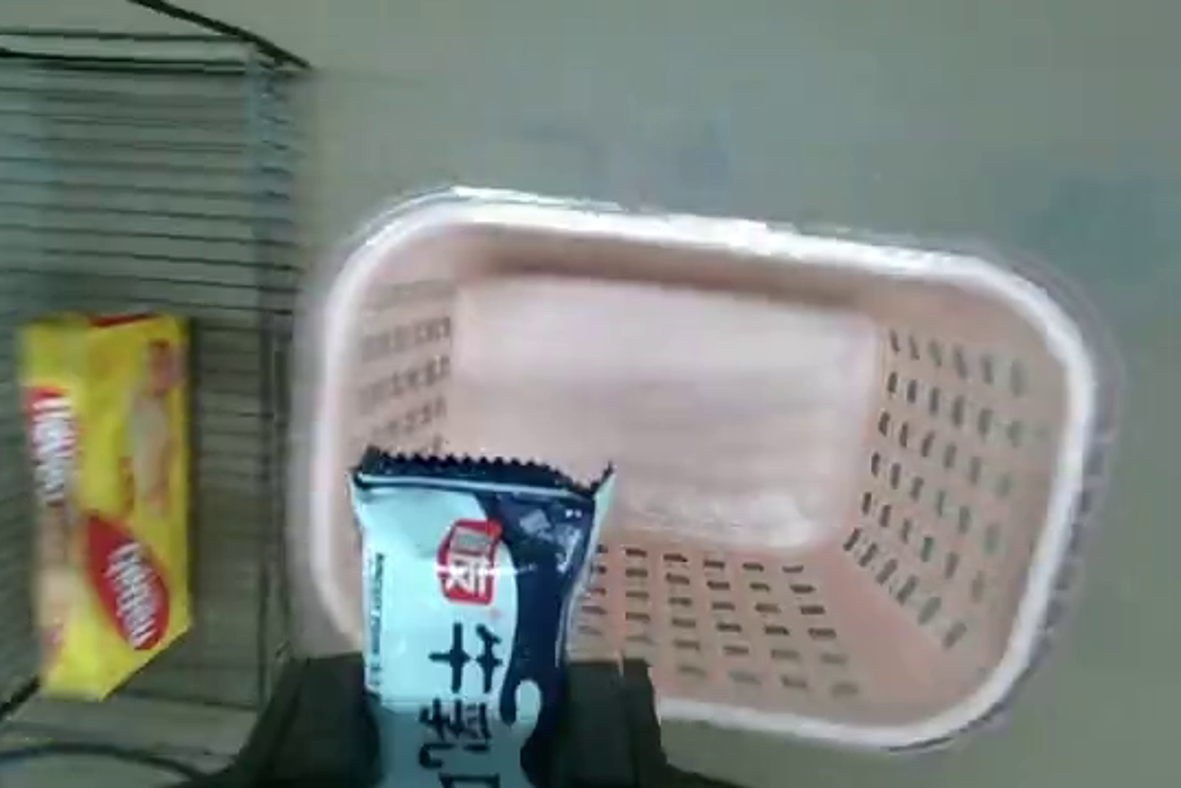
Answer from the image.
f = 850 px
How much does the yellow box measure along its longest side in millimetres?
about 204 mm

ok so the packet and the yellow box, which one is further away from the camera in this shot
the yellow box

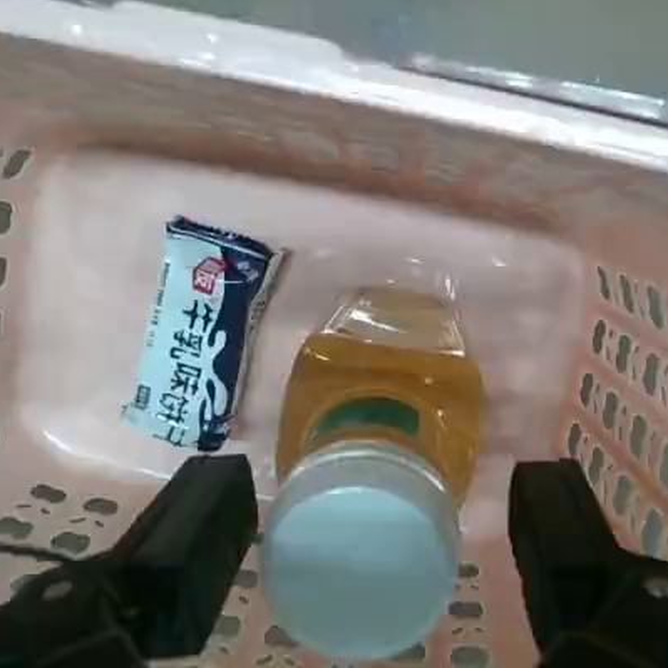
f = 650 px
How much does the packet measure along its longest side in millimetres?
about 89 mm

